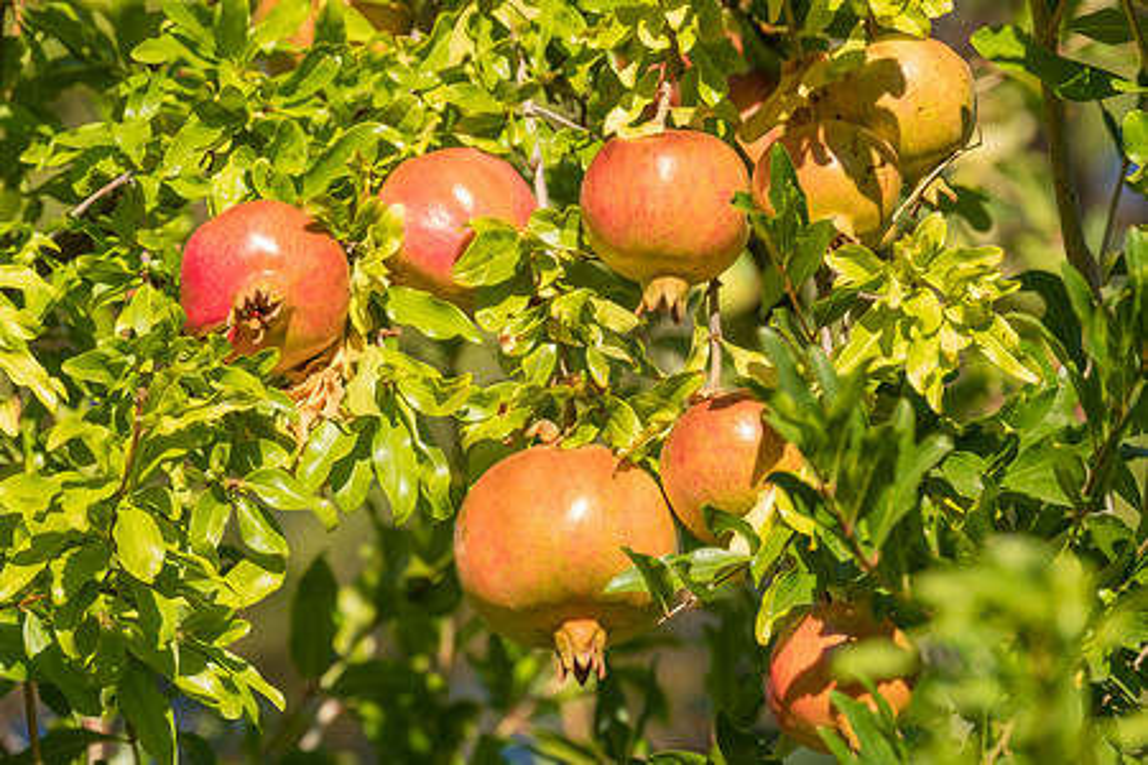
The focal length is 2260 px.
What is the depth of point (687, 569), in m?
0.899
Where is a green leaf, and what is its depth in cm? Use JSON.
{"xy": [1047, 65], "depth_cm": 100.7}
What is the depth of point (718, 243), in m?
0.963
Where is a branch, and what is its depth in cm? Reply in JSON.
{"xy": [531, 131], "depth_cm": 105.3}
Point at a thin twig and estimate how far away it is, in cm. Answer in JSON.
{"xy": [715, 340], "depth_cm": 98.5}
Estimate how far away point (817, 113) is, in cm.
101.3
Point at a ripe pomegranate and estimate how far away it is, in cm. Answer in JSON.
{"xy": [559, 549], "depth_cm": 93.4}
